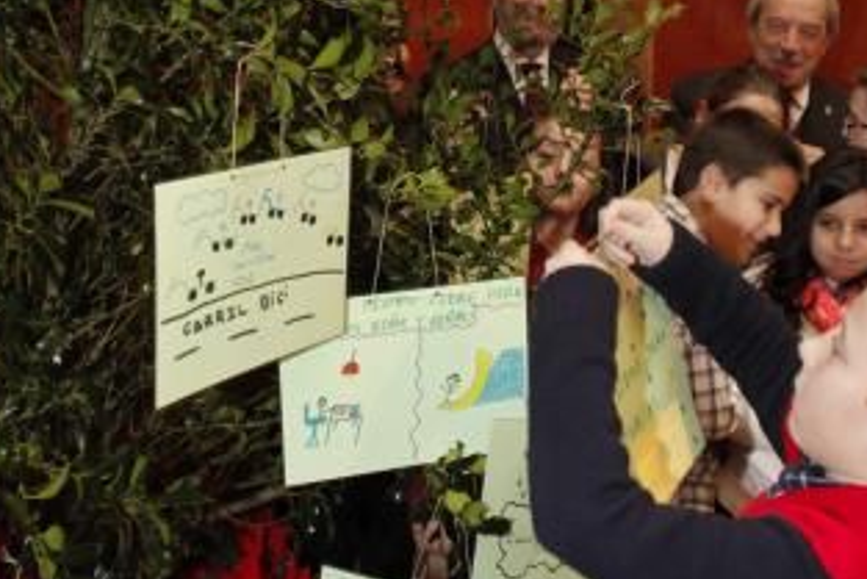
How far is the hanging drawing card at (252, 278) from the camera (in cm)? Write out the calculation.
Opposite edges: (349, 150), (157, 407)
True size ≈ 26.8 cm
Size in pixels = √((349 - 157)² + (407 - 150)²) = 321 px
Focal length ≈ 1270 px
Depth = focal length × true size / size in pixels = 1270 × 26.8 / 321 = 106.0 cm
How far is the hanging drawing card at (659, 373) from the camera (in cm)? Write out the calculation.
Opposite edges: (626, 272), (668, 503)
True size ≈ 22.1 cm
Size in pixels = √((668 - 626)² + (503 - 272)²) = 235 px
Depth = focal length × true size / size in pixels = 1270 × 22.1 / 235 = 119.4 cm
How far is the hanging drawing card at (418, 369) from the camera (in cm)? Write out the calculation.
Opposite edges: (279, 382), (526, 382)
True size ≈ 23.6 cm
Size in pixels = 526 - 279 = 247 px
Depth = focal length × true size / size in pixels = 1270 × 23.6 / 247 = 121.3 cm
